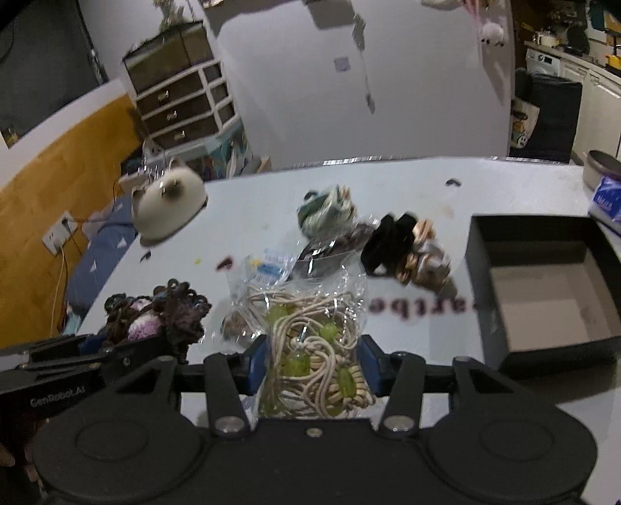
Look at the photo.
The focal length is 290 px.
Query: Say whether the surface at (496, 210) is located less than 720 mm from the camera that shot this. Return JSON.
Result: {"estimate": true}
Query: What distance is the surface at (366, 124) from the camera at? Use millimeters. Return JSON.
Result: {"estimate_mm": 1060}
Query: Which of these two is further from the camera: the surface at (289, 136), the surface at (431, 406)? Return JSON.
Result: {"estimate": "surface at (289, 136)"}
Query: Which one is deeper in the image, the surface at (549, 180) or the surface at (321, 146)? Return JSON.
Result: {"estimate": "surface at (321, 146)"}
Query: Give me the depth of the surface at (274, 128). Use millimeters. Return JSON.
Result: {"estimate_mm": 1145}
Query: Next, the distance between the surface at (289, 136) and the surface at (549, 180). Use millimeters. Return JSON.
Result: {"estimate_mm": 1033}
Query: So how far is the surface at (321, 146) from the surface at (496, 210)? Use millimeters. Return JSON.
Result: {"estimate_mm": 935}
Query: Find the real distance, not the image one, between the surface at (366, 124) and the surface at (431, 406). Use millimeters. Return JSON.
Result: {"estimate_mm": 1100}
